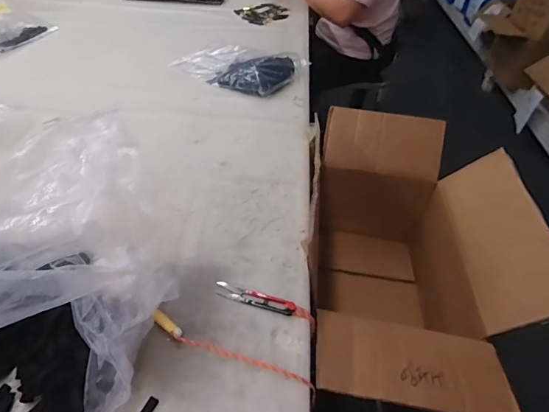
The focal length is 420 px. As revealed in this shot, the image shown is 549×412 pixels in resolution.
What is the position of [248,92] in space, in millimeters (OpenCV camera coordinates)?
(-63, -260, 953)

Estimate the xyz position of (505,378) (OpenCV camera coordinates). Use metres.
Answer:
(0.287, 0.219, 0.574)

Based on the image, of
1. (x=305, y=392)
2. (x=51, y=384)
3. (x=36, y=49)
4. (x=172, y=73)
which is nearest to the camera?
(x=51, y=384)

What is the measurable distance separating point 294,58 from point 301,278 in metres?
0.68

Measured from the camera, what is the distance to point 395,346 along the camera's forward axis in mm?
601

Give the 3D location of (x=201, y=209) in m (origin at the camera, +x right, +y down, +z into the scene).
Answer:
(-0.119, 0.006, 0.654)

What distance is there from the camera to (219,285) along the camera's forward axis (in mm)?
555

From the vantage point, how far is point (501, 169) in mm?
804

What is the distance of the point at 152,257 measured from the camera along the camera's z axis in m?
0.48

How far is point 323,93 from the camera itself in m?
1.85

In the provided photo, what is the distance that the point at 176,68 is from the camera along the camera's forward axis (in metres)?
1.03

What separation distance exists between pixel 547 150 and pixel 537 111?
0.27 metres

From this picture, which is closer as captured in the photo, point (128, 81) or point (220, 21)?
point (128, 81)

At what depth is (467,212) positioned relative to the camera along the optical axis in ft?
2.62

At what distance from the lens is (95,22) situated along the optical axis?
129.5cm

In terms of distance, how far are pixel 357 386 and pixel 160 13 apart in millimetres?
1324

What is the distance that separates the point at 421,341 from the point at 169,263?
366 mm

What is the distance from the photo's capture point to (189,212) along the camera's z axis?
0.65 m

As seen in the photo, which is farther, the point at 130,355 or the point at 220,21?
the point at 220,21

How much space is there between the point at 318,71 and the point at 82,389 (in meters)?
1.63

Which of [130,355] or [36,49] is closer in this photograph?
[130,355]

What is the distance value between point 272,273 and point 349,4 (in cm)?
112.5

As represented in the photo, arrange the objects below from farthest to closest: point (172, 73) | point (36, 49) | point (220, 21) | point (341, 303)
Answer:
point (220, 21) → point (36, 49) → point (172, 73) → point (341, 303)
